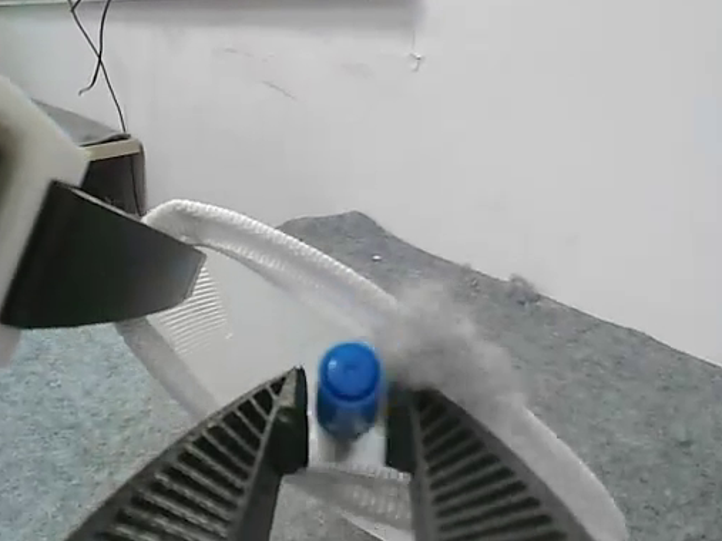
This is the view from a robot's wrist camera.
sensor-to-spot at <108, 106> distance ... 1.304 m
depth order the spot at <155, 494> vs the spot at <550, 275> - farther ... the spot at <550, 275>
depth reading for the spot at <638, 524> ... 0.335 m
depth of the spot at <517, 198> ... 0.565 m
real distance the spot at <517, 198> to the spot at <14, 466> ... 0.426 m
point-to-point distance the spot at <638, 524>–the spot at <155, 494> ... 0.316 m
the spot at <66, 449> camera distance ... 0.391 m
